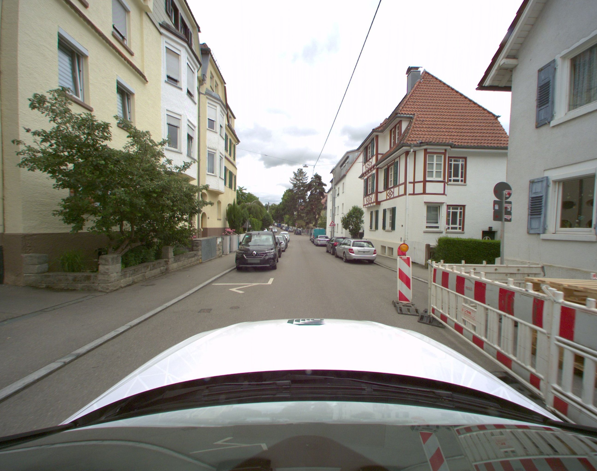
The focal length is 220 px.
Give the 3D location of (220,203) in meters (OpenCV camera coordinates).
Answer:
(-7.24, -2.71, 19.70)

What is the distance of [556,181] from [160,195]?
10.5 metres

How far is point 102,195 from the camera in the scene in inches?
223

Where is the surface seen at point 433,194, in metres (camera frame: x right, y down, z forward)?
(7.89, -2.35, 13.46)

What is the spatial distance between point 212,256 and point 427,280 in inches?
435

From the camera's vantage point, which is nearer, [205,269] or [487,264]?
[487,264]

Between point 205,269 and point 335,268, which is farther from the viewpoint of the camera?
point 335,268

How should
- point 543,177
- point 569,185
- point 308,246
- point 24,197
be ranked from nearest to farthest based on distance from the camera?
point 24,197 → point 543,177 → point 569,185 → point 308,246

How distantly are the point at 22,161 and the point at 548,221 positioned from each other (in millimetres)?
13473

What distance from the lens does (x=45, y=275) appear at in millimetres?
5463

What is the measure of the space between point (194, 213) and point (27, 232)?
166 inches

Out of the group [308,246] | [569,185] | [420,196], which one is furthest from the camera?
[308,246]

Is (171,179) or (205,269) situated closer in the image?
(171,179)

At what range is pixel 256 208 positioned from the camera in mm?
34155

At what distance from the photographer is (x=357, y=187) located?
2906cm

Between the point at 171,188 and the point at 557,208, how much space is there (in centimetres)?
1031

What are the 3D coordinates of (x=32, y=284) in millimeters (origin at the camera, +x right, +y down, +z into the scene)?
(-6590, 1222, 5447)

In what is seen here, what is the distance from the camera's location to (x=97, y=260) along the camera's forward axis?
6541mm

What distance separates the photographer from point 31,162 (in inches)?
220

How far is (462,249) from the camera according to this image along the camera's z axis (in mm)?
11221

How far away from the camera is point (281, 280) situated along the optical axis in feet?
24.9

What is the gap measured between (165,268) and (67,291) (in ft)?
8.78

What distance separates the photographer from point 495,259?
7318 millimetres
